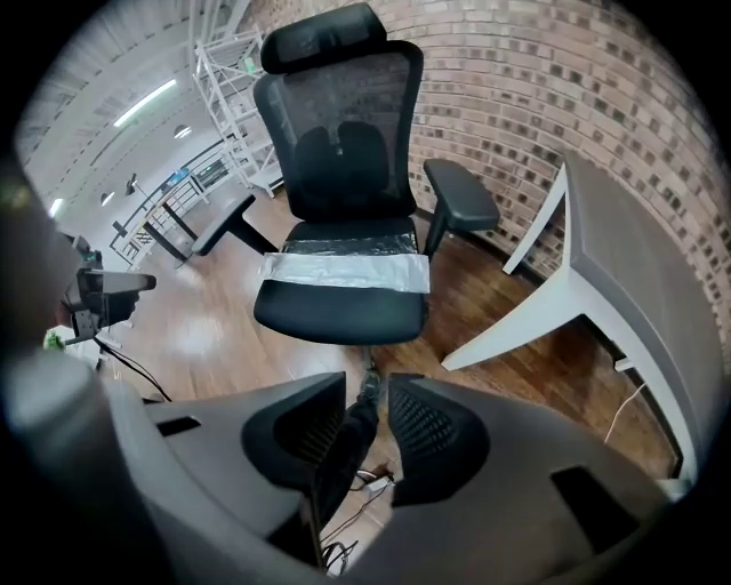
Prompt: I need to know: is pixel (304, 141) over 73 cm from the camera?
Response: No.

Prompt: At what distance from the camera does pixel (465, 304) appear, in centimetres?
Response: It's 82.4 cm away.

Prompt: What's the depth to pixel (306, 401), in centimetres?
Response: Somewhere near 7.2 cm.

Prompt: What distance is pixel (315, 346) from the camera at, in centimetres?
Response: The camera is 80.8 cm from pixel (315, 346).

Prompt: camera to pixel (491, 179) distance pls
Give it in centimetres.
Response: Roughly 64.4 cm from the viewpoint.

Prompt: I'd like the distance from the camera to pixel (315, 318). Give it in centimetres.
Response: Close to 40.5 cm.

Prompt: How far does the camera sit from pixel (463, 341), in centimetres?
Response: I'd estimate 73.3 cm.

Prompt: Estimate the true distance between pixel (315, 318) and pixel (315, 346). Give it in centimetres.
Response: Straight line: 47.6 cm.

